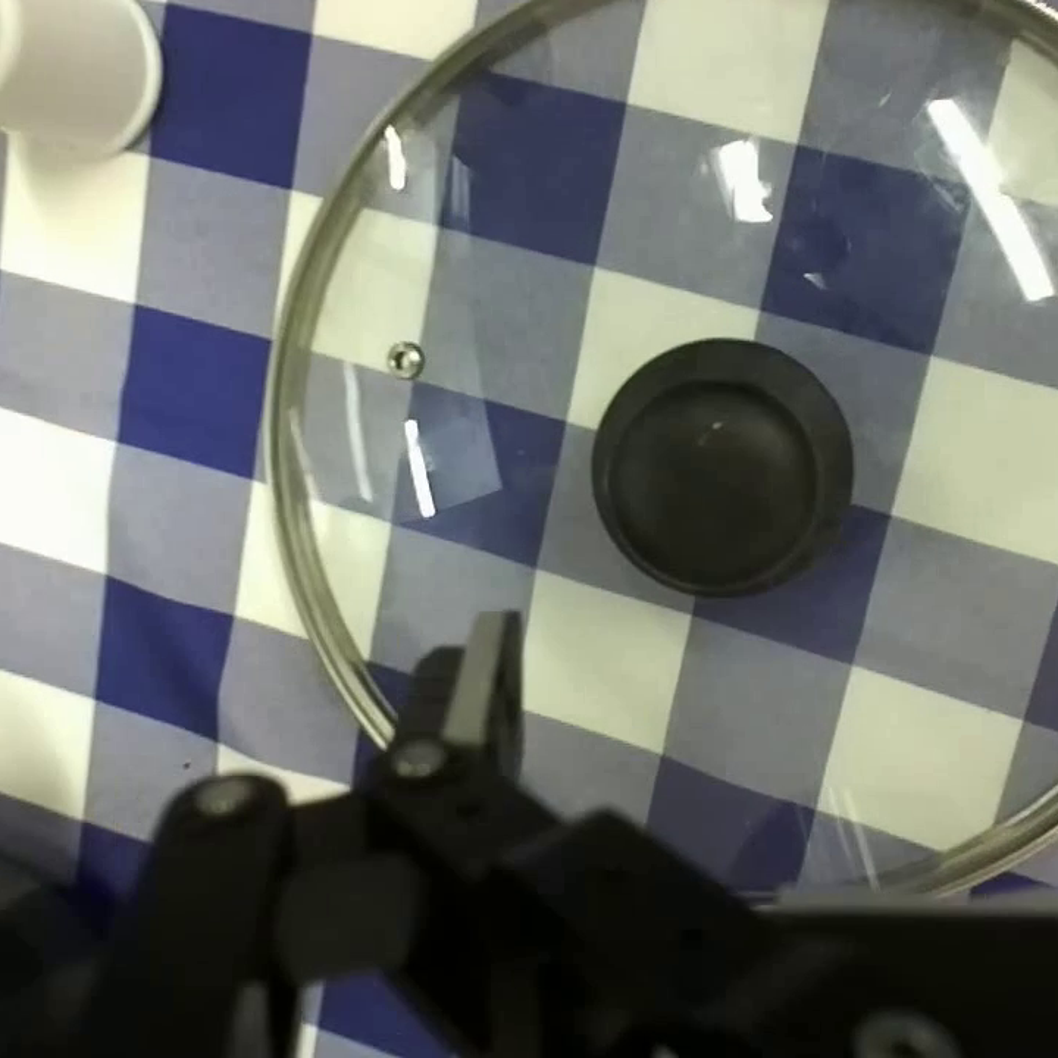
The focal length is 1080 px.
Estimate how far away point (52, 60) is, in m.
0.26
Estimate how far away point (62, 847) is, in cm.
34.3
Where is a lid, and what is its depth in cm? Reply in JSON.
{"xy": [775, 384], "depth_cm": 22.9}
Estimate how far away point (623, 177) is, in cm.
27.1
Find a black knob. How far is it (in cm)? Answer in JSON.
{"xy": [722, 443], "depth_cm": 21.9}
